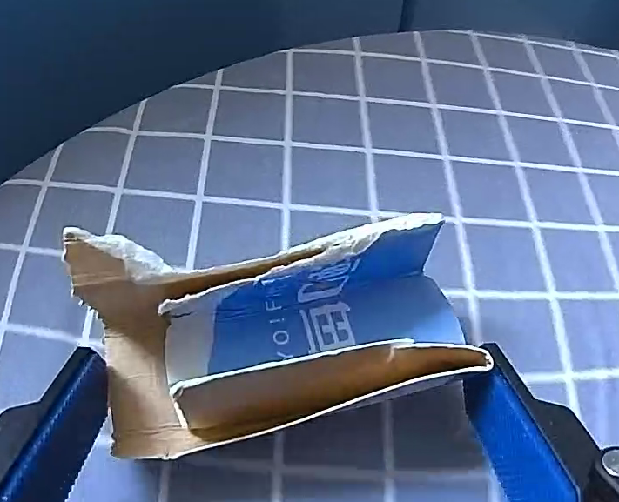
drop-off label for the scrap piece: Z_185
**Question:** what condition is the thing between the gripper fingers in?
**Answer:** torn and partly folded

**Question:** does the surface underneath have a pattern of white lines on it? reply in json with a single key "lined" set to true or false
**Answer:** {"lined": true}

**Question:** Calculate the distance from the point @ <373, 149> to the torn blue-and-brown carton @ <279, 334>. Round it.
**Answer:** It comes to 9 centimetres.

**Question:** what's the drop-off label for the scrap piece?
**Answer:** the drop-off label for the scrap piece is Z_185.

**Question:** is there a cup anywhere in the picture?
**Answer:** no, there isn't

